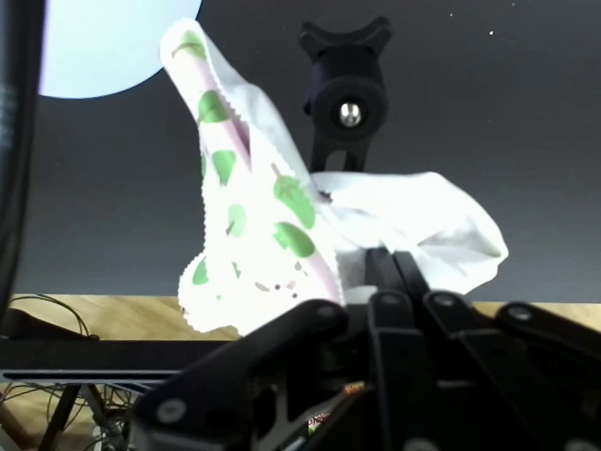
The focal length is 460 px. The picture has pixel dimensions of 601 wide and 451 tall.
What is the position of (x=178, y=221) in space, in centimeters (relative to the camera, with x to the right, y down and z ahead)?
(-13.1, -0.4, 49.6)

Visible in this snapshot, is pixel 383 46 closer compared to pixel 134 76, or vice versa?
pixel 383 46

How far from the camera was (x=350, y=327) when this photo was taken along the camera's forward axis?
12.2 centimetres

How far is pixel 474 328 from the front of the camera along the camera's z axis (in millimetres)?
111

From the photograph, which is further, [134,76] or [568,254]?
[568,254]

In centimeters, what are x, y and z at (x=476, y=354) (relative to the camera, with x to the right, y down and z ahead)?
(3.7, 2.7, 9.6)

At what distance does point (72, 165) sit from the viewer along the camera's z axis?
1.472 ft

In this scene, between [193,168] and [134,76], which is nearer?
[134,76]

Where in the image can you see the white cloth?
[256, 257]

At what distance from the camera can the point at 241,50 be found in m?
0.372

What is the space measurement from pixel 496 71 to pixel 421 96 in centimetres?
6.3

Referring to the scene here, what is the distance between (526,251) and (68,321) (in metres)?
1.856

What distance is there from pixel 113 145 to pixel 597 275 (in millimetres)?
561

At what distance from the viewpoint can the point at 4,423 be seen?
7.545 ft

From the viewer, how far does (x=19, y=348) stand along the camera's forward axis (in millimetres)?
340

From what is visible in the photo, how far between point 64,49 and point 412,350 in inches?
15.15

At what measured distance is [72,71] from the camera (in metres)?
0.382

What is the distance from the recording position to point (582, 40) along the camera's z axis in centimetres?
36.3

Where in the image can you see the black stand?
(349, 88)
